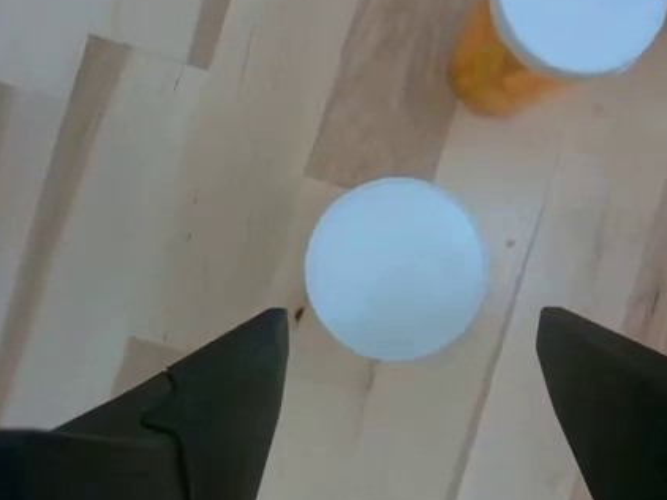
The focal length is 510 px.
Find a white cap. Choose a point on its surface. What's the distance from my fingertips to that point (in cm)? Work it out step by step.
Where the fingertips would meet: at (415, 325), depth: about 10.9 cm
White cap: at (397, 258), depth: about 12.3 cm
Ahead = object depth - fingertip depth = 12.3 - 10.9 = 1.4 cm
Right of the fingertips: about -0.3 cm
Down from the fingertips: about -1.4 cm
Straight-line distance = sqrt(ahead^2 + right^2 + down^2) = sqrt(1.4^2 + (-0.3)^2 + (-1.4)^2) = 2.0 cm
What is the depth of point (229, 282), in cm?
18.6
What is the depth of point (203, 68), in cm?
18.4
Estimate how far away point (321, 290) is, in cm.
12.3
